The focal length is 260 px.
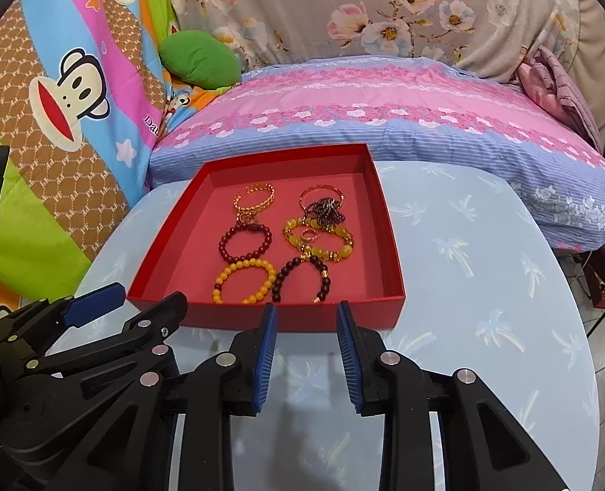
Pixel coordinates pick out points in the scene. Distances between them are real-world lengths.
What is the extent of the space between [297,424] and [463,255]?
0.222 m

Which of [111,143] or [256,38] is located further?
[256,38]

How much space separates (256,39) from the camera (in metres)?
0.839

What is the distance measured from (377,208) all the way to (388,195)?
5.8 cm

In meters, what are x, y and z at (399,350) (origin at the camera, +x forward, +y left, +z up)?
(0.181, -0.076, -0.083)

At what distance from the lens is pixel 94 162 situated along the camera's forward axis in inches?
12.87

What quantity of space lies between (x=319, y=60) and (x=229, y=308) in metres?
1.110

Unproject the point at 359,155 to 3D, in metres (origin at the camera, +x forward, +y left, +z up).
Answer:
(0.333, -0.078, 0.124)

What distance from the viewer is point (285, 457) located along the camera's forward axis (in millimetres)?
137

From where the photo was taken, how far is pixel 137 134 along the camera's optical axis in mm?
433

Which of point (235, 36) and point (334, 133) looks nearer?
point (334, 133)

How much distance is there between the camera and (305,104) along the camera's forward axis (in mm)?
519

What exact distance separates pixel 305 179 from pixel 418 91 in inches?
18.65

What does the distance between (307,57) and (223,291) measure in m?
1.105

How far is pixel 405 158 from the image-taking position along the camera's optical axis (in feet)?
1.280

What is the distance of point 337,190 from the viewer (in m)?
0.327

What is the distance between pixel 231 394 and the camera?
0.214 ft

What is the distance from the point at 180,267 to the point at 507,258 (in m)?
0.373

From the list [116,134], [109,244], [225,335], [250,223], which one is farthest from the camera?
[116,134]

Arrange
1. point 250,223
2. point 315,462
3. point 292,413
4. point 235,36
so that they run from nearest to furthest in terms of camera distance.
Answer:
point 315,462 < point 292,413 < point 250,223 < point 235,36

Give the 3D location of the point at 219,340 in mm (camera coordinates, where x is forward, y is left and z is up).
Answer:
(210, 74, -85)

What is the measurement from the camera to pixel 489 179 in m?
0.308

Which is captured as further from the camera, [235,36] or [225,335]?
[235,36]
